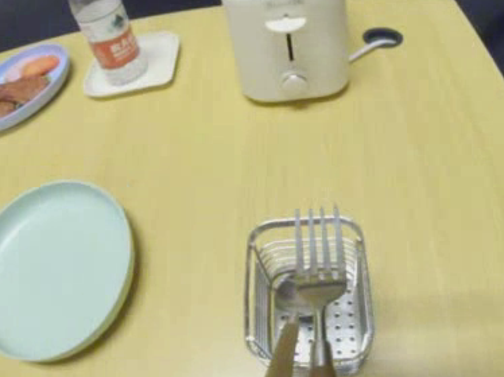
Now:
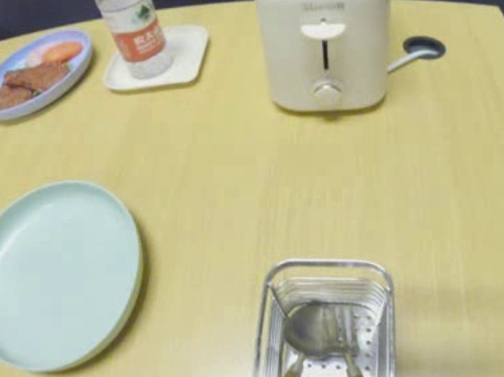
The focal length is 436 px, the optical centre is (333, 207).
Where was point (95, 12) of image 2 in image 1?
[71, 25]
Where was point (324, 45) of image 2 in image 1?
[288, 38]
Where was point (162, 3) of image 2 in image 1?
[134, 12]
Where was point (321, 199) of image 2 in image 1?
[296, 182]
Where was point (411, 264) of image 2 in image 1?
[385, 242]
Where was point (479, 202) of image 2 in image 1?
[443, 175]
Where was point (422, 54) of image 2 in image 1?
[381, 43]
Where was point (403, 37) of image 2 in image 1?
[362, 28]
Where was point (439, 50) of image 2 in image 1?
[397, 39]
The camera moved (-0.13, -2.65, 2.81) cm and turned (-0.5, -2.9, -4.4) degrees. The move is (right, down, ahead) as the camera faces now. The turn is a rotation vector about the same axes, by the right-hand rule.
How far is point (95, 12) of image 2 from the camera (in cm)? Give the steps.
Match in image 1: (71, 25)
Lens distortion: too large to triangulate
Depth ≈ 68.3 cm
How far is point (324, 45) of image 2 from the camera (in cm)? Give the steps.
Match in image 1: (288, 38)
Lens distortion: too large to triangulate
Depth ≈ 36.0 cm
